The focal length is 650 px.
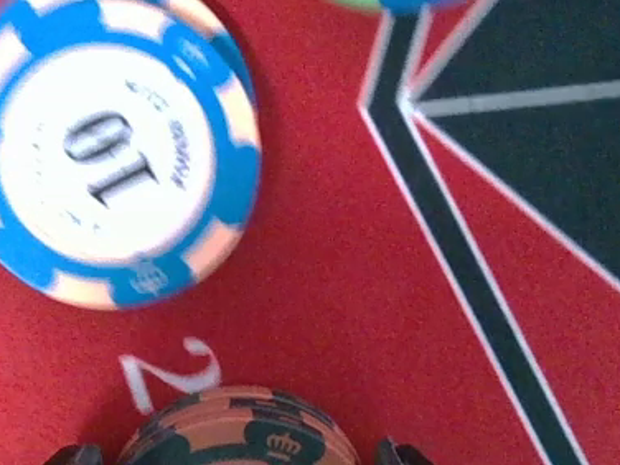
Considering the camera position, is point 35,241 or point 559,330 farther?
point 559,330

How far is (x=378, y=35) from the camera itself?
0.09m

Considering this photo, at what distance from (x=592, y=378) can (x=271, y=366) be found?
0.05m

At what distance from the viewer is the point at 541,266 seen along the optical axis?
10.0 cm

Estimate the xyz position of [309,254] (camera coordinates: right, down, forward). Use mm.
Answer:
(0, 3, 94)

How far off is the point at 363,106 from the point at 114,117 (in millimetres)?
35

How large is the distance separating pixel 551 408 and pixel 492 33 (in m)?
0.06

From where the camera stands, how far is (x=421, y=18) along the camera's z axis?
0.304 feet

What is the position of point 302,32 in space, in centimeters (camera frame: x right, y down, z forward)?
(-0.1, -2.8, 9.0)

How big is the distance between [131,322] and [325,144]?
38mm

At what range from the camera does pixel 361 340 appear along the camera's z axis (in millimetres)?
97

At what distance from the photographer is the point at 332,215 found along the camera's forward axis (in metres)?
0.09

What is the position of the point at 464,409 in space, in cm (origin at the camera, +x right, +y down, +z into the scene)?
(2.3, 2.7, 10.1)

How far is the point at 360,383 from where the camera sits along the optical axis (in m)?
0.10

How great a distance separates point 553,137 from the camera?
9.8 centimetres

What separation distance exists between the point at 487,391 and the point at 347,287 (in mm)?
27

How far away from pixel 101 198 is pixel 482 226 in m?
0.06

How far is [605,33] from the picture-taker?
0.10m

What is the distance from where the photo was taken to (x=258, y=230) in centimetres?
9.2
